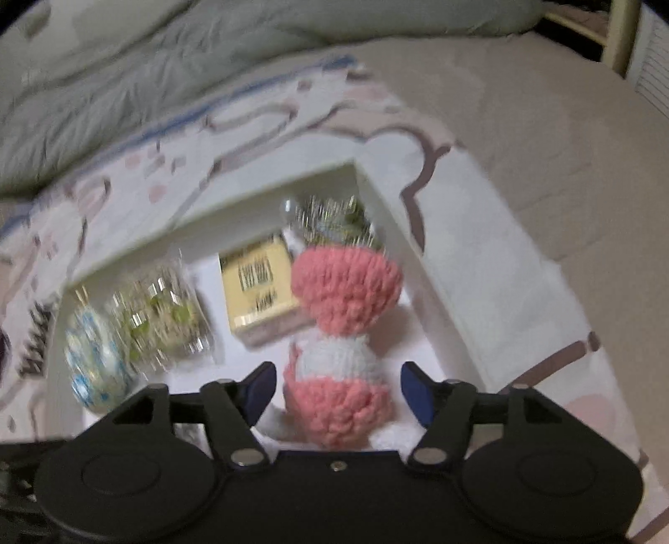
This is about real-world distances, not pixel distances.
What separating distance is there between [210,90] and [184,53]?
13.3 cm

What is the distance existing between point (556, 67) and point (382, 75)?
16.81 inches

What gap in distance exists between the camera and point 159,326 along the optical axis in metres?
0.200

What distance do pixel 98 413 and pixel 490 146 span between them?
498mm

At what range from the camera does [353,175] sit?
0.239m

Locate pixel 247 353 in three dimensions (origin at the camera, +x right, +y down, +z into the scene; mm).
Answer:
(-66, 44, 210)

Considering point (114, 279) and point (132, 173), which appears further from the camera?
point (132, 173)

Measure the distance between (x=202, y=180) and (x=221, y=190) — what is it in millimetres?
43

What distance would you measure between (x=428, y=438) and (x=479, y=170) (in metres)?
0.249

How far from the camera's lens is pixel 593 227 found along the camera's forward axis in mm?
242

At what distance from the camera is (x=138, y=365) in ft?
0.641

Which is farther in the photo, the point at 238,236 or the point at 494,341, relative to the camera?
the point at 238,236

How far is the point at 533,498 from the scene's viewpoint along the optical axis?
39 mm

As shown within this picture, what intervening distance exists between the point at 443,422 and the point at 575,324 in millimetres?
159

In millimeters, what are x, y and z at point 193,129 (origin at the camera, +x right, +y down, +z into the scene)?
(-228, -249, 396)

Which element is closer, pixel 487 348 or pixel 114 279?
pixel 487 348

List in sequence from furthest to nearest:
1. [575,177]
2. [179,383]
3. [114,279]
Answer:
[575,177], [114,279], [179,383]

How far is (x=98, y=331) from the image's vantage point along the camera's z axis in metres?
0.200

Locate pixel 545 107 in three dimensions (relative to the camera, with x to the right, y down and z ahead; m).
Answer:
(0.322, -0.288, 0.348)

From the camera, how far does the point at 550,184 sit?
0.908 feet

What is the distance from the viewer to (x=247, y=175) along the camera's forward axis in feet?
1.025

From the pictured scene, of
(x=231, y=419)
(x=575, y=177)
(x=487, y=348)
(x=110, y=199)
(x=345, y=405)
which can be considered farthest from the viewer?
(x=110, y=199)

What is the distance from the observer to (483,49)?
47.7cm
